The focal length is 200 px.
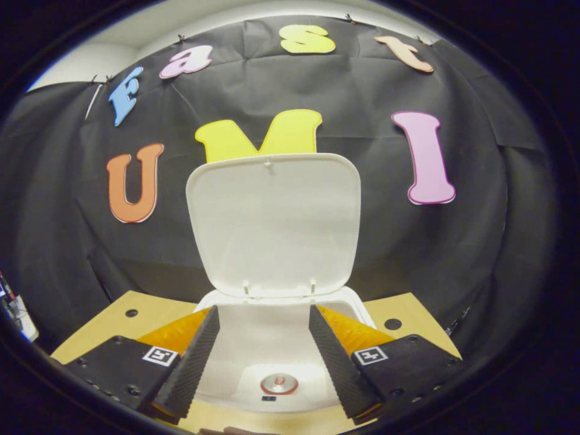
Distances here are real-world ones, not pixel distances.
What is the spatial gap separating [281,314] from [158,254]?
1.749 feet

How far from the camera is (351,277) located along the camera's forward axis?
0.523m

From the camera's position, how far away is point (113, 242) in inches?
21.35

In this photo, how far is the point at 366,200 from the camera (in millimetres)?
477

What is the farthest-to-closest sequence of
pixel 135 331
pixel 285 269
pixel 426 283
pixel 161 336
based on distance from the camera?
1. pixel 426 283
2. pixel 135 331
3. pixel 285 269
4. pixel 161 336

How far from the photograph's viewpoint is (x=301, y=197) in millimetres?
208

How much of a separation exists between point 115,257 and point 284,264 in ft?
2.670

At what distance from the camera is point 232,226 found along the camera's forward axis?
21.4cm

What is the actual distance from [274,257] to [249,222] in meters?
0.058

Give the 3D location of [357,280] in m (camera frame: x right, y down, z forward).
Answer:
(0.209, 0.210, 0.527)

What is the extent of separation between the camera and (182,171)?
19.33 inches

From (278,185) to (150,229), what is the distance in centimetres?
56.4

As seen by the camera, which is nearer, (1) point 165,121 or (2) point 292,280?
(2) point 292,280

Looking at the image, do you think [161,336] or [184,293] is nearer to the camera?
[161,336]

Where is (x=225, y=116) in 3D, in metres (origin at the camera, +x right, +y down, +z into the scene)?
(-0.173, -0.328, 0.459)

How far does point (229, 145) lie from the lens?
0.469 m

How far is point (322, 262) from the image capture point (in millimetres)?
240
